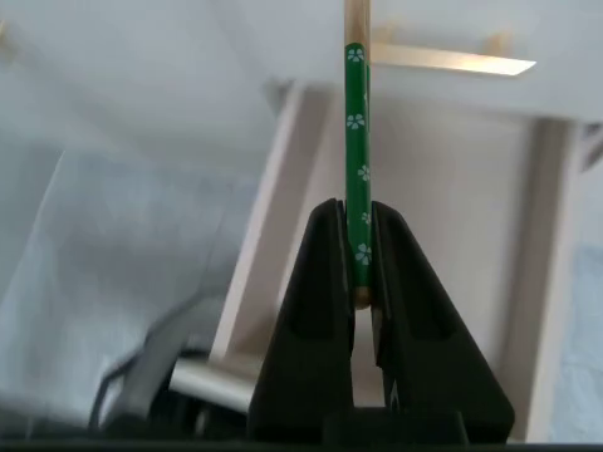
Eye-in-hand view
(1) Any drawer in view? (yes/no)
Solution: Yes
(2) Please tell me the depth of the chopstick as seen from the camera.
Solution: 12.2 centimeters
